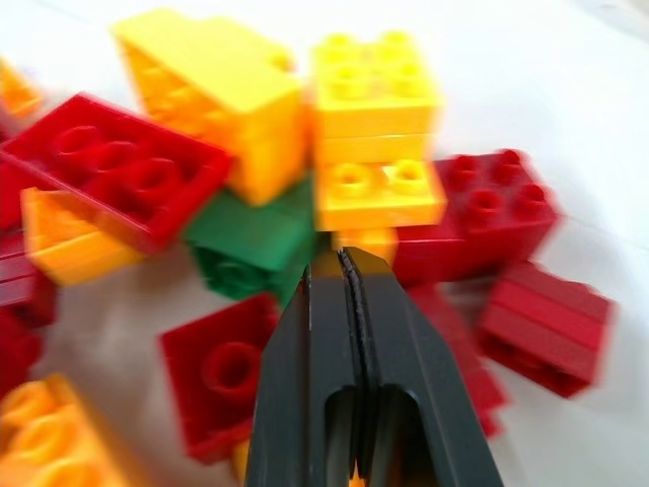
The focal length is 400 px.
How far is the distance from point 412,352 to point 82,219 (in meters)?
0.093

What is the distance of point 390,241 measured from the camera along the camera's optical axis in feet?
0.358

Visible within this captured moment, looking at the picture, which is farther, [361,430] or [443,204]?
[443,204]

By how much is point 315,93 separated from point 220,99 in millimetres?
25

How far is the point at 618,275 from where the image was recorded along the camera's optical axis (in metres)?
0.134

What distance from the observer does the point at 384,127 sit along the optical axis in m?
0.102

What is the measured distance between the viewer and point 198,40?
0.110 metres

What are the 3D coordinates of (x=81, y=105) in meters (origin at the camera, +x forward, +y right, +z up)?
(0.107, -0.064, 0.037)

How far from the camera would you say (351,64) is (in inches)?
4.22

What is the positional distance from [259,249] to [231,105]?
36 millimetres

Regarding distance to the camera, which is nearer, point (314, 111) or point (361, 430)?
point (361, 430)

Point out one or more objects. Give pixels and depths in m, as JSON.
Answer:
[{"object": "green block", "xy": [255, 245], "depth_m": 0.104}]

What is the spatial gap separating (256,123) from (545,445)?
108mm

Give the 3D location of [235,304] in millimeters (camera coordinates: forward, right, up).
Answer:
(102, -21, -16)

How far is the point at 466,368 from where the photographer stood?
97 mm

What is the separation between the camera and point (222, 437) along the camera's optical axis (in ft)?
0.279

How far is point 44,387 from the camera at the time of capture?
0.307 ft
